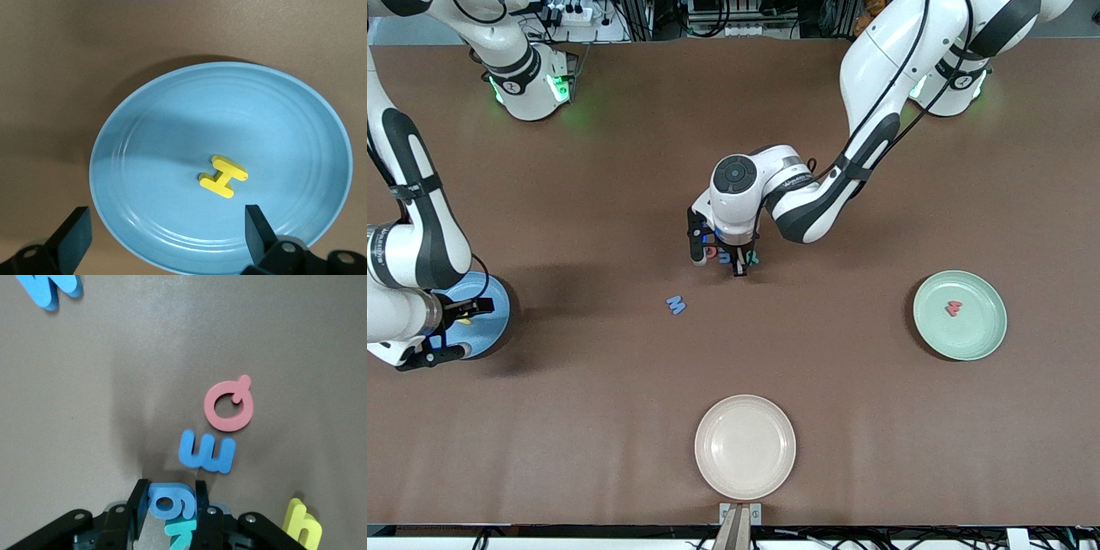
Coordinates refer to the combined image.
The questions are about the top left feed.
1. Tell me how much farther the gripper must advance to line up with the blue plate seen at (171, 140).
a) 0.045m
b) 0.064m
a
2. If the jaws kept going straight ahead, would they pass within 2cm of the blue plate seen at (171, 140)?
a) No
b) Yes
a
